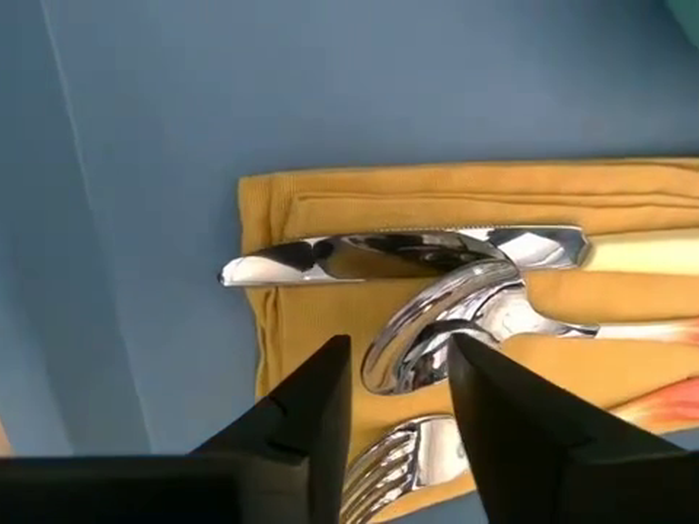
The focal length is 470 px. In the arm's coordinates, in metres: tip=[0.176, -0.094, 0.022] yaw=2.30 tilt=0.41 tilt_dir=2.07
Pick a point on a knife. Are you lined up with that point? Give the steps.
Knife: pixel (465, 252)
Spot straight below the gripper: (385, 337)
Error right in the image ~ 0.021 m
Error up in the image ~ 0.019 m
Image right, in the arm's axes = (cos(yaw), sin(yaw)) = (cos(2.30), sin(2.30)) = (-0.666, 0.746)
Image up, in the arm's axes = (-sin(yaw), cos(yaw)) = (-0.746, -0.666)
Move = error right * image right + error up * image up = 0.021 * (-0.666, 0.746) + 0.019 * (-0.746, -0.666) = (-0.028, 0.003) m
New position = tip + move = (0.176, -0.094) + (-0.028, 0.003) = (0.148, -0.091) m
Length of the move = sqrt((-0.028)**2 + 0.003**2) = 0.028 m
Lined up (within 0.02 m)? 0.028 >= 0.02, so no
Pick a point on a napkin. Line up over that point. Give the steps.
Napkin: pixel (321, 205)
Spot straight below the gripper: (385, 337)
Error right in the image ~ -0.015 m
Error up in the image ~ 0.033 m
Image right, in the arm's axes = (cos(yaw), sin(yaw)) = (cos(2.30), sin(2.30)) = (-0.666, 0.746)
Image up, in the arm's axes = (-sin(yaw), cos(yaw)) = (-0.746, -0.666)
Move = error right * image right + error up * image up = -0.015 * (-0.666, 0.746) + 0.033 * (-0.746, -0.666) = (-0.015, -0.033) m
New position = tip + move = (0.176, -0.094) + (-0.015, -0.033) = (0.161, -0.127) m
Length of the move = sqrt((-0.015)**2 + (-0.033)**2) = 0.036 m
Lined up to begin with (within 0.02 m)? 0.036 >= 0.02, so no
